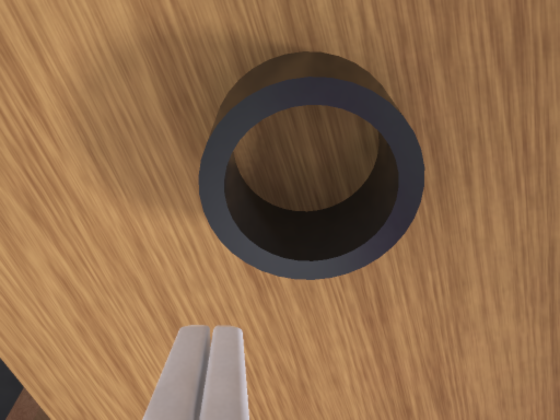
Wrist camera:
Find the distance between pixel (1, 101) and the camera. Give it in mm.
239
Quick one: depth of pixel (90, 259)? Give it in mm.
287
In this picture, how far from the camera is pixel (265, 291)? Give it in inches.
12
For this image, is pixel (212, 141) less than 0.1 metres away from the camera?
No
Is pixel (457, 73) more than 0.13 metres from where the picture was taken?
Yes
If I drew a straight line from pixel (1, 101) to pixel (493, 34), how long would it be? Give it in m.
0.24
